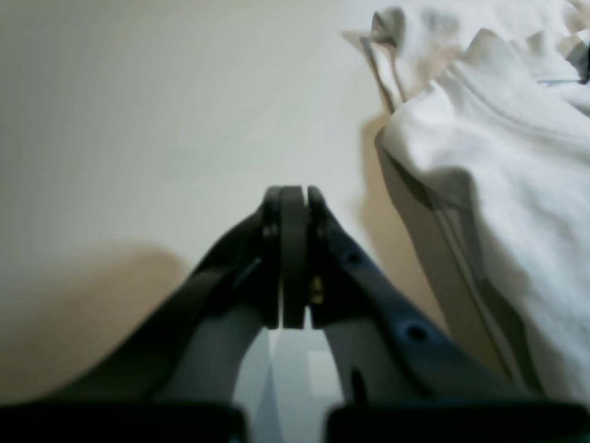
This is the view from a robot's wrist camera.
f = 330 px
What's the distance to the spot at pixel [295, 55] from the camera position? I'd say 20.6 centimeters.
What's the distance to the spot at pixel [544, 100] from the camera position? I'd say 17.9 centimeters.
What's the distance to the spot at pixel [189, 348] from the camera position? I'd say 5.9 centimeters.
